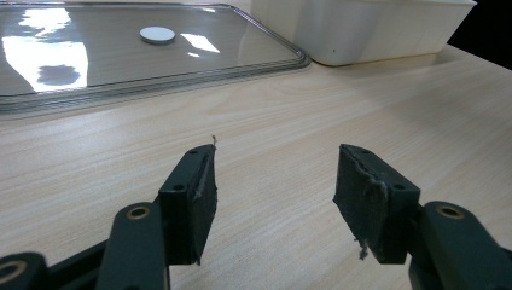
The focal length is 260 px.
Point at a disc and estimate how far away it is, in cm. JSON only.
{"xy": [157, 34], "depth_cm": 27.5}
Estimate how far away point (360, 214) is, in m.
0.083
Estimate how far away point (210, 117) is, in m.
0.198
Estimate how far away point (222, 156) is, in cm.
17.1
